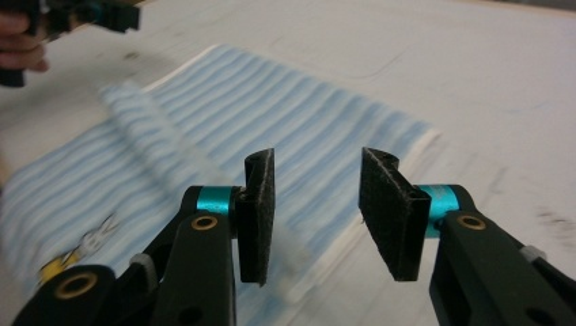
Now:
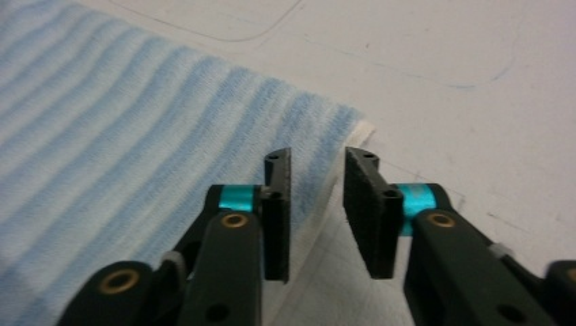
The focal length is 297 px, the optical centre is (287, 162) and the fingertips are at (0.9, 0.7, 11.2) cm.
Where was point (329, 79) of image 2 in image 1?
[417, 102]
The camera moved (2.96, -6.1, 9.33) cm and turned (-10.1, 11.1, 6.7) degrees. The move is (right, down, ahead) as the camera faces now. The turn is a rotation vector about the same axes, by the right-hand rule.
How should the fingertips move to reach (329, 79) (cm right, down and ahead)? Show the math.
Same point in image 1: (417, 102)
Lens distortion: small
With the camera's turn undone = (417, 102) rotated by (10.1, -11.1, -6.7) degrees = (348, 39)
Shift in y = 39 − 79 = -40 px
Pixels from centre = 39 − 162 = -123 px
Depth = (focal length × move down − pixels from centre × move ahead) ÷ shift = (297 × (-6.1) − (-123) × 9.33) ÷ (-40) = (-1811.7 − (-1147.59)) ÷ (-40) = -664.11 ÷ (-40) = 16.6 cm
Right of the camera = (x − centre x) × depth ÷ focal length = (329 − 287) × 16.6 ÷ 297 = 2.3 cm
Down from the camera = (y − centre y) × depth ÷ focal length = (79 − 162) × 16.6 ÷ 297 = -4.6 cm
Offset = (right, down, depth) − fingertips = (2.3, -4.6, 16.6) − (0.9, 0.7, 11.2) = (1.4, -5.3, 5.4) cm
Between the fingers? no
